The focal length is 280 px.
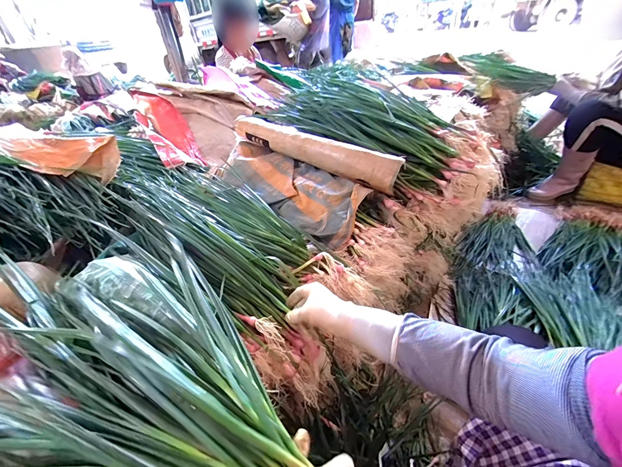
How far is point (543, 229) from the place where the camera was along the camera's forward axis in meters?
1.373

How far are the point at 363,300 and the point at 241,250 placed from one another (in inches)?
9.83

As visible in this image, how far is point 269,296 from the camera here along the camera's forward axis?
1.686ft

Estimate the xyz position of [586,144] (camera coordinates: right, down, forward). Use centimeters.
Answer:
(137.0, -44.2, 140.7)

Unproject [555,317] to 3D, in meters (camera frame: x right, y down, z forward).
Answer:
(0.704, 0.242, 0.814)

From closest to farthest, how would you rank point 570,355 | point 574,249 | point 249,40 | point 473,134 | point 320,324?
point 570,355 < point 320,324 < point 473,134 < point 574,249 < point 249,40

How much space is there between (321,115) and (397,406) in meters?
0.805

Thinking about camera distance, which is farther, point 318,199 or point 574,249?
point 574,249

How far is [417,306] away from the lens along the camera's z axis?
1.020m

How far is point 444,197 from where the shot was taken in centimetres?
69.8

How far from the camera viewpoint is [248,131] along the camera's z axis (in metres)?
0.798

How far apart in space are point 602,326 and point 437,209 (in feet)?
2.113

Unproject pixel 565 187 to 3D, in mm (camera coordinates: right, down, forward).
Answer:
(1447, -262, 1609)

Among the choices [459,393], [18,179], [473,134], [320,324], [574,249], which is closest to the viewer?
[459,393]

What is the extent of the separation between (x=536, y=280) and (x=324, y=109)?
0.952 metres

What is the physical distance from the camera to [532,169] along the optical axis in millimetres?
1735

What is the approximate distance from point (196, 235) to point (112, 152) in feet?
1.137

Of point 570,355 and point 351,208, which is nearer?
point 570,355

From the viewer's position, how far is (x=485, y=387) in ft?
1.021

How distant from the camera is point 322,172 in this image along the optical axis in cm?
70.0

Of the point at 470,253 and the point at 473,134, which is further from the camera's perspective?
the point at 470,253

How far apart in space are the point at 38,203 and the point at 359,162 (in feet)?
2.202

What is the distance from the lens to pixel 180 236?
548 mm
